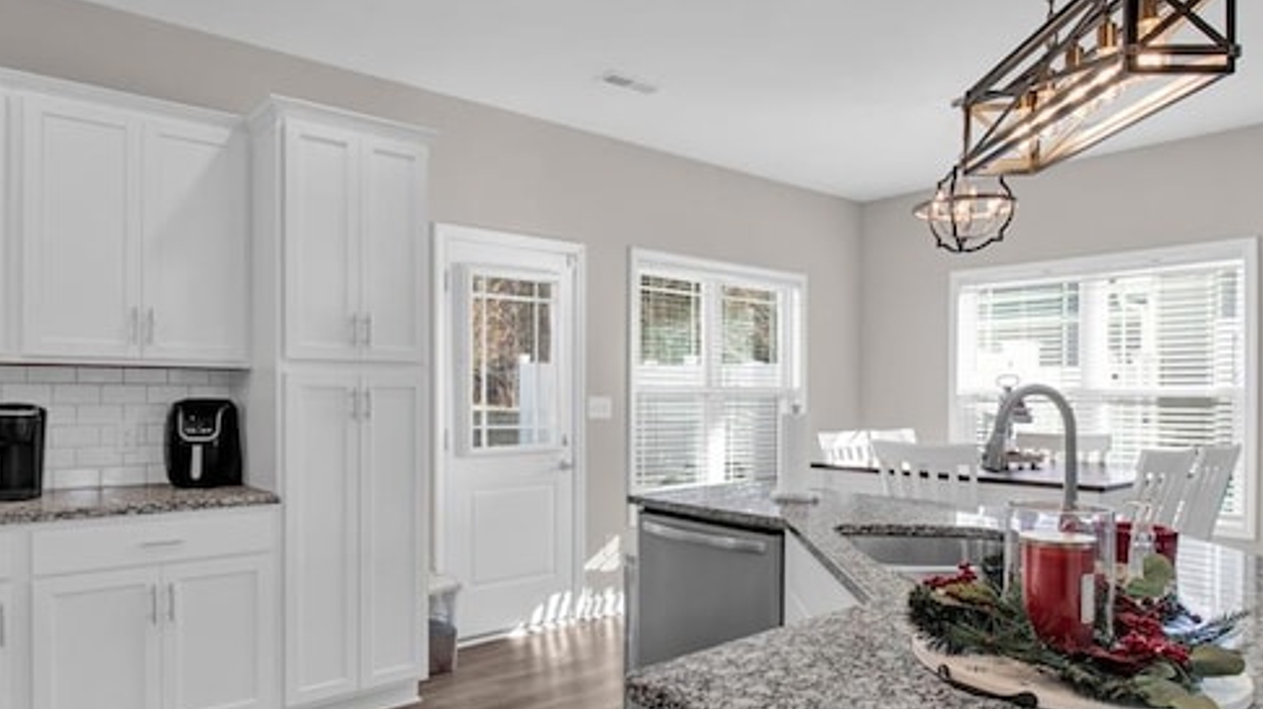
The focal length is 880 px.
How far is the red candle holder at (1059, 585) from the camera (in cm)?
107.7
